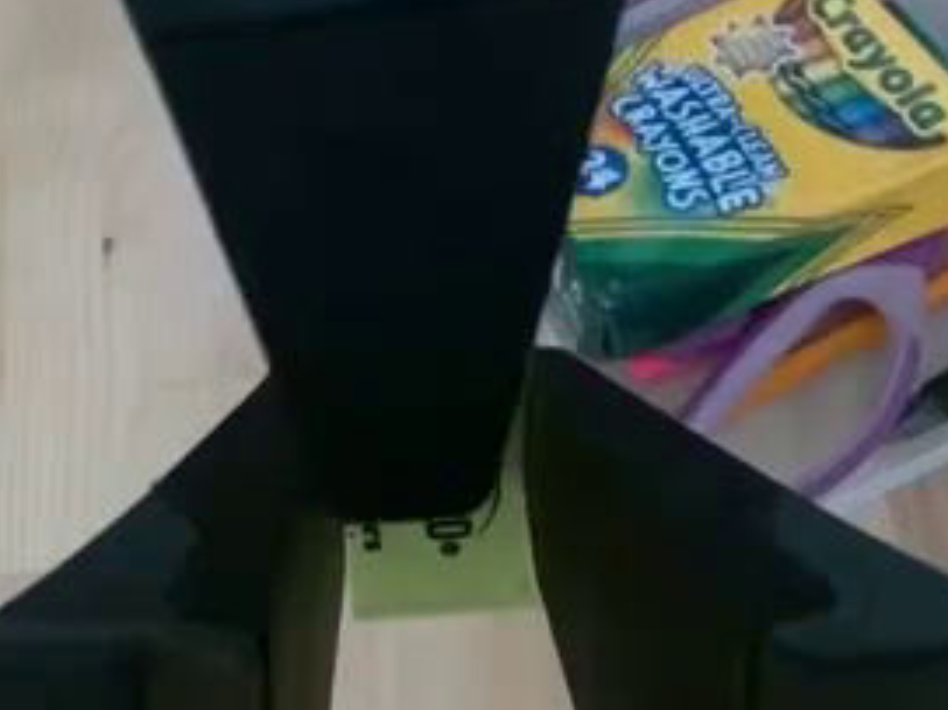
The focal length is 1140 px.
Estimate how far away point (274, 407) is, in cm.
9.1
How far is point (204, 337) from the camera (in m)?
0.33
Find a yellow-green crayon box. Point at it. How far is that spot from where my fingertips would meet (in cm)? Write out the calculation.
Where the fingertips would meet: pixel (439, 404), depth ≈ 11.0 cm
Yellow-green crayon box: pixel (795, 145), depth ≈ 26.6 cm
Forward = object depth - fingertip depth = 26.6 - 11.0 = 15.6 cm
Right of the fingertips ≈ 9.8 cm
Down from the fingertips ≈ -3.3 cm
Straight-line distance = sqrt(forward^2 + right^2 + down^2) = sqrt(15.6^2 + 9.8^2 + (-3.3)^2) = 18.7 cm
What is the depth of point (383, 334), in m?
0.07
